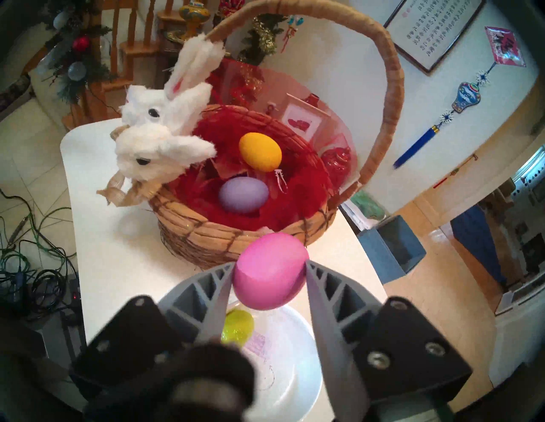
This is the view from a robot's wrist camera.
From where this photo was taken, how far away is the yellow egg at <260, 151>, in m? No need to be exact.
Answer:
0.23 m
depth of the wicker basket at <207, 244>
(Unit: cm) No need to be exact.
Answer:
17 cm
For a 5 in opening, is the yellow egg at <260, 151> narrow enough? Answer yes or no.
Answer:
yes
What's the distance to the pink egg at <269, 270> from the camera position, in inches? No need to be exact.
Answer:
5 in
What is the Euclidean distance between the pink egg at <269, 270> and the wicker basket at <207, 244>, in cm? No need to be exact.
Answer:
8 cm
